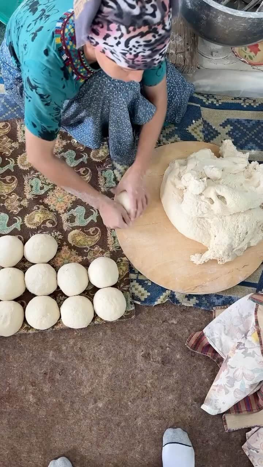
The white dough ball near (109, 303) — how wide is it in reality?
(A) 0.3 feet
(B) 0.2 feet
(C) 0.6 feet
(D) 1.2 feet
Answer: A
Give the depth of the white dough ball near (109, 303) relative to the camera.
(A) 11.7 feet
(B) 7.4 feet
(C) 4.6 feet
Answer: C
